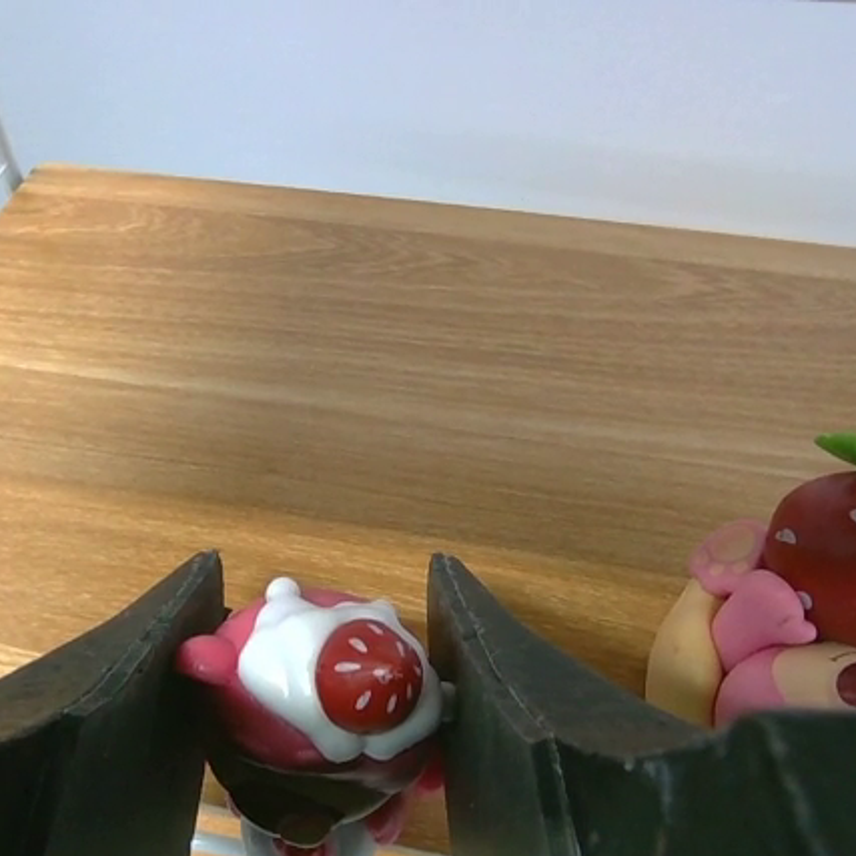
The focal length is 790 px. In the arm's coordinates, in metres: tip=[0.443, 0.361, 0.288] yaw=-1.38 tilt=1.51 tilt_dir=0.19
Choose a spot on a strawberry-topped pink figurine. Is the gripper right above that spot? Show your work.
Strawberry-topped pink figurine: pixel (325, 702)
Spot straight below the gripper: (331, 627)
Gap right in the image ≈ 0.003 m
Gap up in the image ≈ -0.035 m
Image right, in the arm's axes = (cos(yaw), sin(yaw)) = (cos(-1.38), sin(-1.38)) = (0.190, -0.982)
Image up, in the arm's axes = (-sin(yaw), cos(yaw)) = (0.982, 0.190)
Move = gap right × image right + gap up × image up = 0.003 × (0.190, -0.982) + (-0.035) × (0.982, 0.190) = (-0.034, -0.010) m
Target = tip + move = (0.443, 0.361) + (-0.034, -0.010) = (0.409, 0.351) m
Distance to move = √((-0.034)² + (-0.010)²) = 0.035 m
Lined up (within 0.02 m)? 0.035 ≥ 0.02, so no
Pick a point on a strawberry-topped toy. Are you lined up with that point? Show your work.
Strawberry-topped toy: pixel (828, 606)
Spot straight below the gripper: (331, 627)
Gap right in the image ≈ 0.081 m
Gap up in the image ≈ -0.017 m (measured parallel to the ground, though from here the point appears above the landing spot)
Image right, in the arm's axes = (cos(yaw), sin(yaw)) = (cos(-1.38), sin(-1.38)) = (0.190, -0.982)
Image up, in the arm's axes = (-sin(yaw), cos(yaw)) = (0.982, 0.190)
Move = gap right × image right + gap up × image up = 0.081 × (0.190, -0.982) + (-0.017) × (0.982, 0.190) = (-0.001, -0.083) m
Target = tip + move = (0.443, 0.361) + (-0.001, -0.083) = (0.442, 0.278) m
Distance to move = √((-0.001)² + (-0.083)²) = 0.083 m
Lined up (within 0.02 m)? 0.083 ≥ 0.02, so no
